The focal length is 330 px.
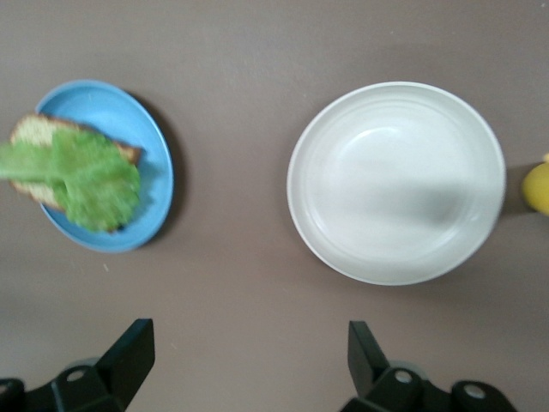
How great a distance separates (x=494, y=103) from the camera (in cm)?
30.5

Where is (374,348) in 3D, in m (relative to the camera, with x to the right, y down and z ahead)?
(0.036, 0.052, 0.122)

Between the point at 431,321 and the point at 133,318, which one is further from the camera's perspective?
the point at 133,318

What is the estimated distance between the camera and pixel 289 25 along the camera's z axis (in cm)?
33.0

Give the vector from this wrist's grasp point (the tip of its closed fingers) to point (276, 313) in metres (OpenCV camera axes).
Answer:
(0.011, 0.071, 0.244)

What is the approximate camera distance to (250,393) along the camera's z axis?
44.5 cm

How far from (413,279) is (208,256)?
0.235m

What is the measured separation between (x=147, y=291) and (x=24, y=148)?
0.225 m

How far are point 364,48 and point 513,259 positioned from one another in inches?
10.18

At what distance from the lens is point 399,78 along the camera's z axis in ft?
1.044

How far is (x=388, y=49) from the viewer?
315mm

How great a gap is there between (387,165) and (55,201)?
1.262ft

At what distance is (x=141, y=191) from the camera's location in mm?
404

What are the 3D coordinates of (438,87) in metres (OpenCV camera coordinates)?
(0.154, -0.113, 0.313)

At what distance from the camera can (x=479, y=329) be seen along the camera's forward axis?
1.170 feet

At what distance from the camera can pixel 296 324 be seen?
1.330 feet

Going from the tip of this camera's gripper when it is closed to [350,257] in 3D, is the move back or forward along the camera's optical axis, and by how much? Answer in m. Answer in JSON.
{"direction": "forward", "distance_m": 0.191}

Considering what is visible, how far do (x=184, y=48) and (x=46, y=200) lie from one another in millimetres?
247

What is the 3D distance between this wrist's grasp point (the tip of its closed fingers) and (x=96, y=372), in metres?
0.073

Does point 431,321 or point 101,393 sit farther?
point 431,321

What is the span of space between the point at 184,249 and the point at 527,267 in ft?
1.244

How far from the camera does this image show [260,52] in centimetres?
34.2

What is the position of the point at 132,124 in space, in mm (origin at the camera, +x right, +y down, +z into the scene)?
(-169, -97, 387)

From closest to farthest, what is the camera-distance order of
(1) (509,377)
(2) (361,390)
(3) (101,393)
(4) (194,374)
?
(3) (101,393) < (2) (361,390) < (1) (509,377) < (4) (194,374)

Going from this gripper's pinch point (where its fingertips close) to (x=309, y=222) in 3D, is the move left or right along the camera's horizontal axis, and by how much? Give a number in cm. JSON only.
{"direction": "right", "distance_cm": 4.5}

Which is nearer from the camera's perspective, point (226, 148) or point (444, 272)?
point (444, 272)

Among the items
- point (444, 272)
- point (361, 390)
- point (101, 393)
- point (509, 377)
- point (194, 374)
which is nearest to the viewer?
point (101, 393)
